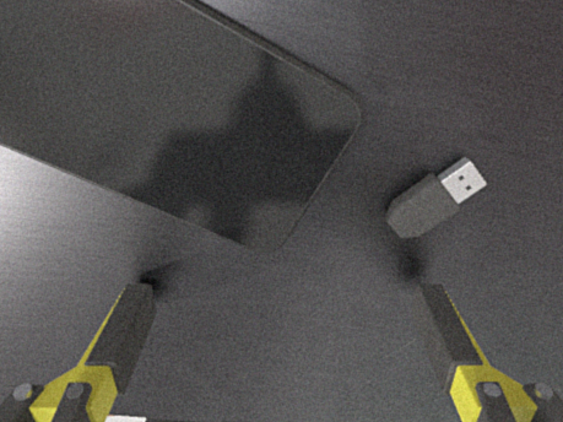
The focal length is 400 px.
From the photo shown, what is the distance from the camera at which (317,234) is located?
15.6 centimetres

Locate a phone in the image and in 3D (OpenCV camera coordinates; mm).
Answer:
[108,71], at (-50, -41, 114)

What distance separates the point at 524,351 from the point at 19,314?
9.11 inches

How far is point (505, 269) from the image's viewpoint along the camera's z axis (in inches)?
6.57

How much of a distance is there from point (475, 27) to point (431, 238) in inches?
3.07

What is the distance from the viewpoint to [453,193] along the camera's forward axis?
14.0 cm

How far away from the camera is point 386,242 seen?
0.519 feet

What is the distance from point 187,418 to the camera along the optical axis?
21.3cm

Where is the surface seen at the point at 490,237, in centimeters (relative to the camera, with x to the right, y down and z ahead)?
(8.3, 1.0, 15.8)

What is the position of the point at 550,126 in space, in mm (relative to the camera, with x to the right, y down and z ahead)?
(93, -29, 135)

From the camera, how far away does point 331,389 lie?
204 mm

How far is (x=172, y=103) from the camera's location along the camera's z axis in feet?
0.392

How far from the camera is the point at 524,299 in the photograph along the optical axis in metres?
0.176

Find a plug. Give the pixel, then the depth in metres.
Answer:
(433, 199), 0.140 metres
